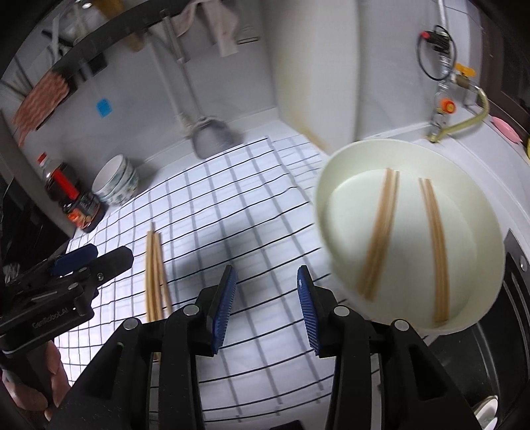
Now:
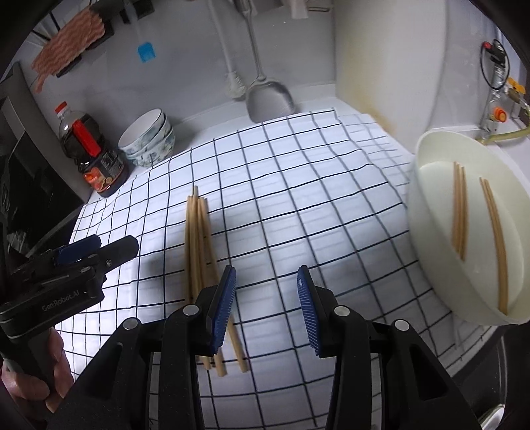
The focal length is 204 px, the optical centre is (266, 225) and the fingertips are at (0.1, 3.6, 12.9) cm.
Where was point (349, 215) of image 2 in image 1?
[268, 238]
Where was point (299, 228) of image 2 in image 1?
[224, 253]
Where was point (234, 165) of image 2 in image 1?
[181, 202]
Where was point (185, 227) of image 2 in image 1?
[146, 257]
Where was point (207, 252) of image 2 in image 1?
[160, 278]
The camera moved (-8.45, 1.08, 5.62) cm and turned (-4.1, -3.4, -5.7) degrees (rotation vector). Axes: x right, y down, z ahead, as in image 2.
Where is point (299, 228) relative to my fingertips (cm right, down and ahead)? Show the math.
Match in image 1: (224, 253)
Lens distortion: small
Corrected for the turn = (224, 253) rotated by (4.1, 3.4, 5.7) degrees = (235, 234)
Disparity in x = 235 − 299 = -64 px
Pixels from centre = 235 − 266 = -31 px
Depth = (focal length × move right − pixels from centre × move ahead) ÷ disparity = (204 × (-8.45) − (-31) × 5.62) ÷ (-64) = (-1723.8 − (-174.22)) ÷ (-64) = -1549.58 ÷ (-64) = 24.2 cm
Right of the camera = (x − centre x) × depth ÷ focal length = (299 − 266) × 24.2 ÷ 204 = 3.9 cm
Down from the camera = (y − centre y) × depth ÷ focal length = (228 − 225) × 24.2 ÷ 204 = 0.4 cm
From the fingertips = (right, down, depth) − fingertips = (3.9, 0.4, 24.2) − (0.1, 3.6, 12.9) = (3.8, -3.2, 11.3) cm
Would the fingertips close on that exact spot? no
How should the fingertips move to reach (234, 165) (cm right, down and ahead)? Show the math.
Match in image 1: (181, 202)
Lens distortion: too large to triangulate
Depth ≈ 32.7 cm
Right of the camera ≈ -5.3 cm
Down from the camera ≈ -9.9 cm
From the fingertips = (right, down, depth) − fingertips = (-5.3, -9.9, 32.7) − (0.1, 3.6, 12.9) = (-5.4, -13.5, 19.8) cm
Would the fingertips close on that exact spot? no
